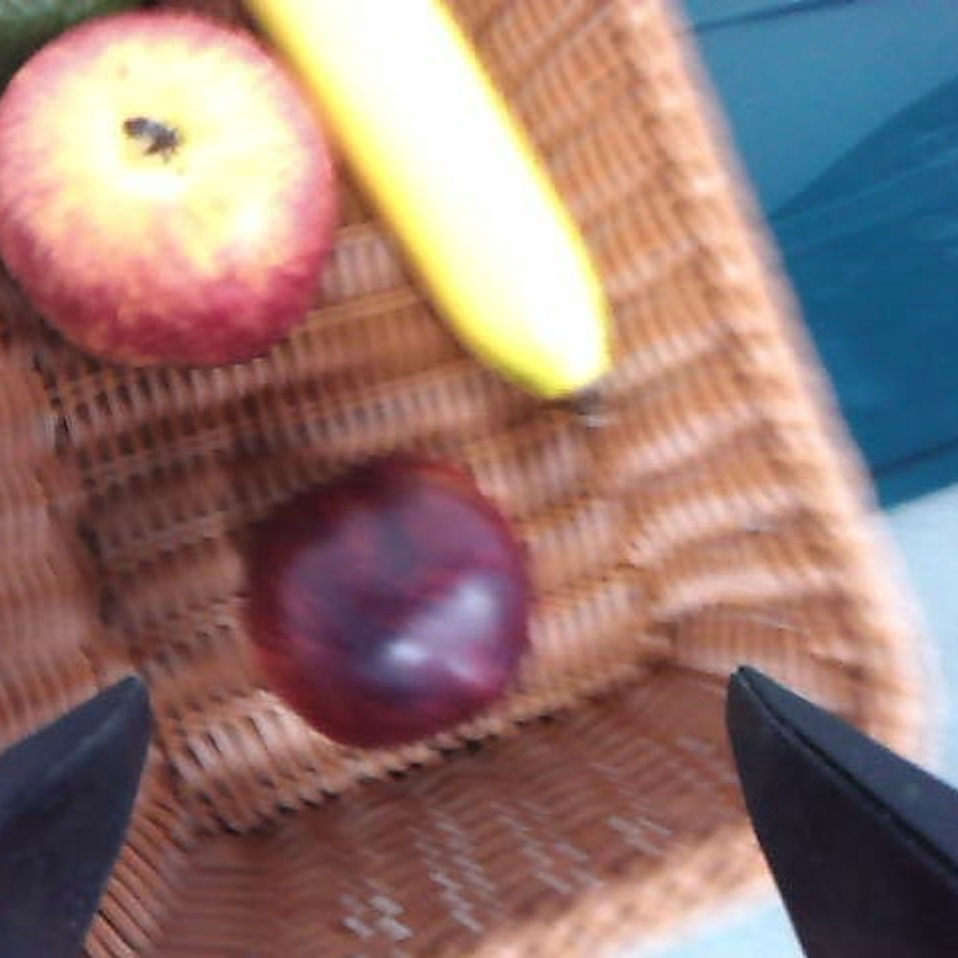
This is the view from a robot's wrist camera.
**Question:** Grasp planning: width of the plum located at (x=386, y=601)?
A) 1.4 in
B) 0.9 in
C) 2.4 in
**Answer:** C

**Question:** The banana located at (x=440, y=180) and the plum located at (x=386, y=601): which is further from the camera?
A) the banana
B) the plum
**Answer:** A

**Question:** So which is further, the basket located at (x=729, y=479) or the apple located at (x=158, y=188)?
A) the basket
B) the apple
**Answer:** A

